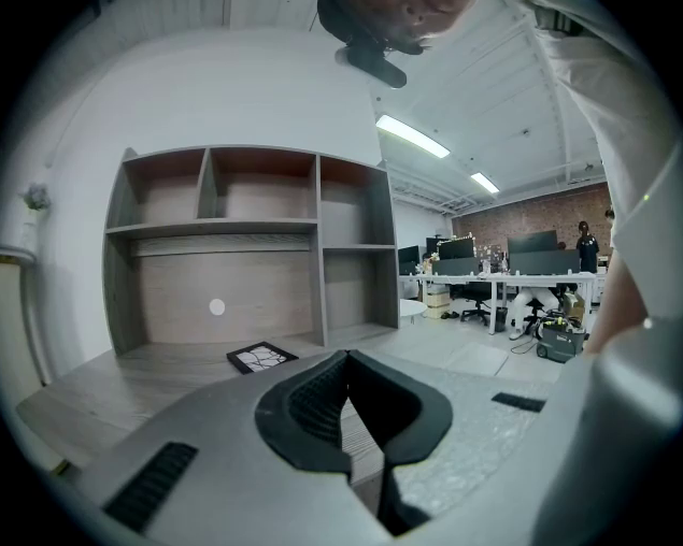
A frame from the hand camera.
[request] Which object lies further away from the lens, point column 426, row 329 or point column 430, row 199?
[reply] point column 430, row 199
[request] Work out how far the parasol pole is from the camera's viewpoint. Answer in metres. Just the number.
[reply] Not in frame
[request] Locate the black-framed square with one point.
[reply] column 262, row 356
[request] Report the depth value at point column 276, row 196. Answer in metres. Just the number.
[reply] 0.49
